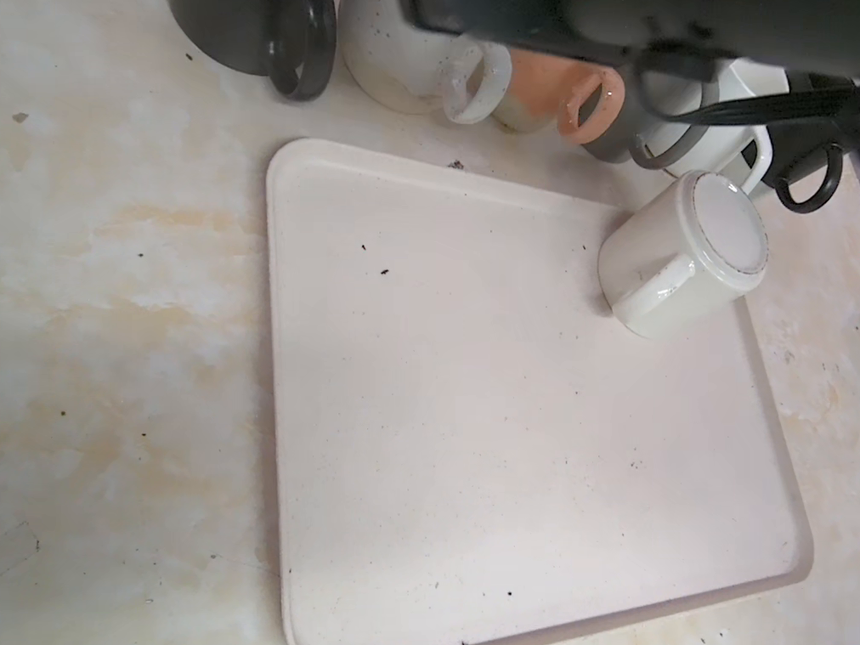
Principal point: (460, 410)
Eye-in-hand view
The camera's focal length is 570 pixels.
in camera coordinates (x right, y down, z forward), what is the position of the white mug? use centimetres. -> [13.0, -7.6, 35.0]
